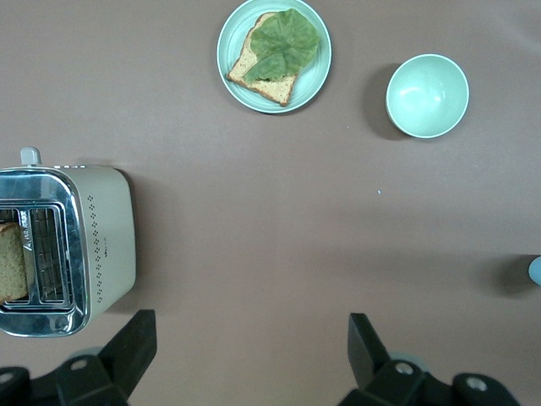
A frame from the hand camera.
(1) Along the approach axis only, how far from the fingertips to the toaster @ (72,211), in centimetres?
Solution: 29.4 cm
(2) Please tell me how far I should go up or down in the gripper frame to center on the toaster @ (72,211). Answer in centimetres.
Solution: up by 2.9 cm
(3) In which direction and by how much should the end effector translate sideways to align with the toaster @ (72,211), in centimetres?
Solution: left by 27.1 cm
